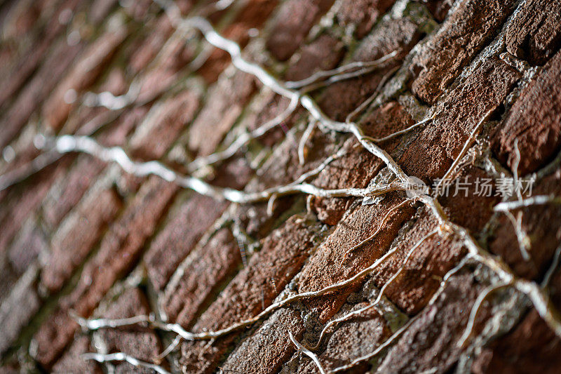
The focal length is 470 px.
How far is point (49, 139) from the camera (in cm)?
52.8
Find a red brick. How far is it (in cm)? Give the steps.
Pixel: (105, 266)
Endpoints: (38, 361), (167, 182)
Apparent size = sqrt((167 - 38)^2 + (361 - 182)^2) = 221 px
True size ≈ 20.0 cm
Distance from the camera = focal length * true size / apparent size = 470 * 20.0 / 221 = 42.5 cm
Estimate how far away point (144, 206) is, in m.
0.427
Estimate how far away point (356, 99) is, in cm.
37.8
